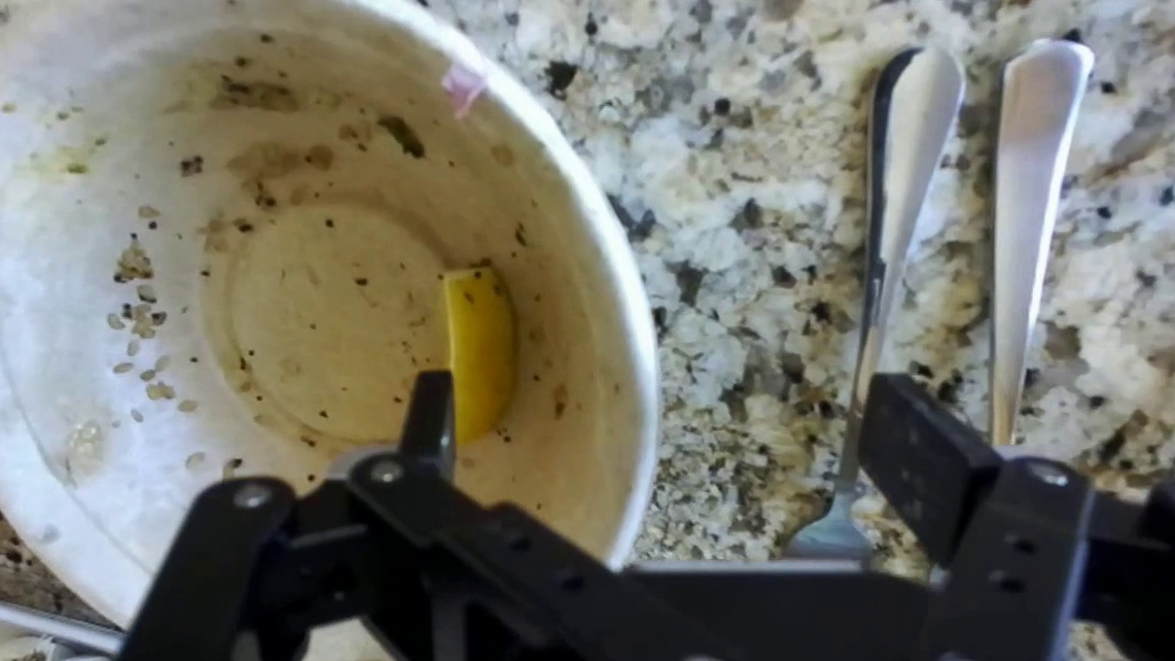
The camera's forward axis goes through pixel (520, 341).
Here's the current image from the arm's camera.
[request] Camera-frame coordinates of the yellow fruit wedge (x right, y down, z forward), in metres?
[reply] [-0.013, -0.012, 0.223]
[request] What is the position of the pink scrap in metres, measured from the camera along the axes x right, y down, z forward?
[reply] [-0.012, -0.054, 0.157]
